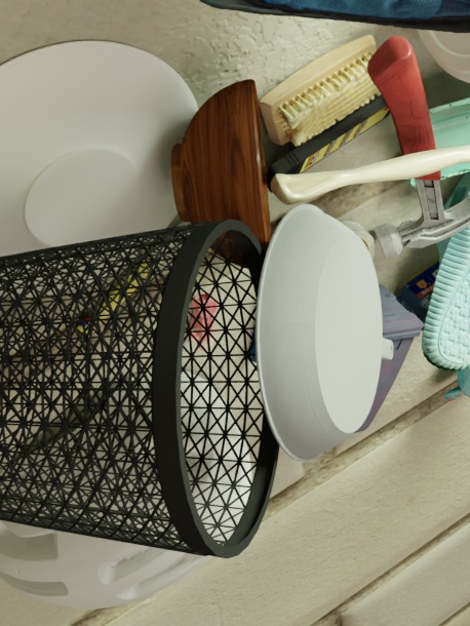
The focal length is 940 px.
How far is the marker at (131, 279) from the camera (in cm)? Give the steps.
Opposite edges: (185, 225), (81, 333)
Real size parallel to the image plane ≈ 13.0 cm
Size in the image = sqrt((185 - 81)^2 + (333 - 225)^2) = 150 px
Depth = focal length * real size / size in the image = 940 * 13.0 / 150 = 81.5 cm
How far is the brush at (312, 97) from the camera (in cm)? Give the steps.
Opposite edges: (262, 119), (376, 46)
Real size parallel to the image plane ≈ 11.4 cm
Size in the image = sqrt((376 - 262)^2 + (119 - 46)^2) = 135 px
Depth = focal length * real size / size in the image = 940 * 11.4 / 135 = 79.4 cm
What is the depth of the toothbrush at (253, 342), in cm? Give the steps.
Opposite edges: (277, 220), (254, 364)
Real size parallel to the image plane ≈ 14.7 cm
Size in the image = sqrt((277 - 254)^2 + (364 - 220)^2) = 146 px
Depth = focal length * real size / size in the image = 940 * 14.7 / 146 = 94.6 cm
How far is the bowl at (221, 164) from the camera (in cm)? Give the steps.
Opposite edges: (248, 79), (263, 247)
Real size parallel to the image plane ≈ 13.0 cm
Size in the image = sqrt((263 - 248)^2 + (247 - 79)^2) = 169 px
Depth = focal length * real size / size in the image = 940 * 13.0 / 169 = 72.3 cm
